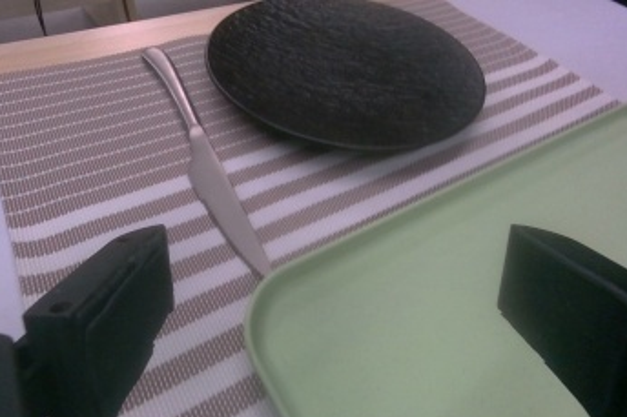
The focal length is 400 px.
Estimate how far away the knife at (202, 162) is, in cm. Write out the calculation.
True size ≈ 1.9 cm
Opposite edges: (188, 170), (216, 156)
Size in pixels = √((216 - 188)² + (170 - 156)²) = 31 px
Depth = focal length · true size / size in pixels = 400 · 1.9 / 31 = 24.5 cm
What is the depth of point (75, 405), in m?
0.06
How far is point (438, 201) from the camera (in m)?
0.23
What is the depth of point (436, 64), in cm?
31.3
